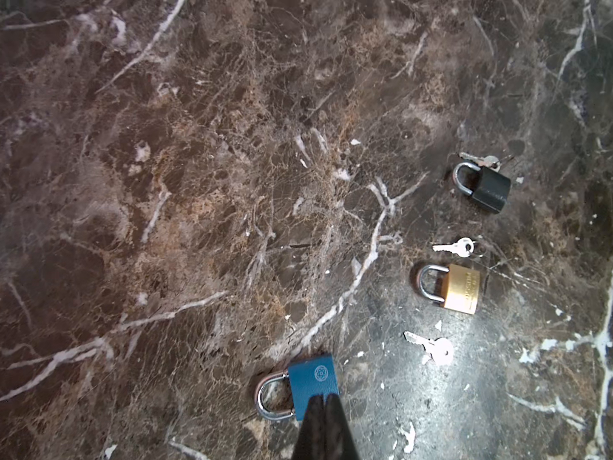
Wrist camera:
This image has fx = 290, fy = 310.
Q: Turning the camera which way, left or right, would fail to move the brass padlock located at [460, 282] toward the centre of the frame?
A: Left
Q: Would the key located at [463, 247] have to move leftward in the image to sit directly above or below the blue padlock located at [313, 380]?
A: Yes
Q: If the photo is revealed on screen with an upward wipe, which of the brass padlock located at [460, 282] or the blue padlock located at [313, 380] shows up first?
A: The blue padlock
Q: Which is horizontally closer to the left edge of the image, the key located at [463, 247] or the blue padlock located at [313, 380]?
A: The blue padlock
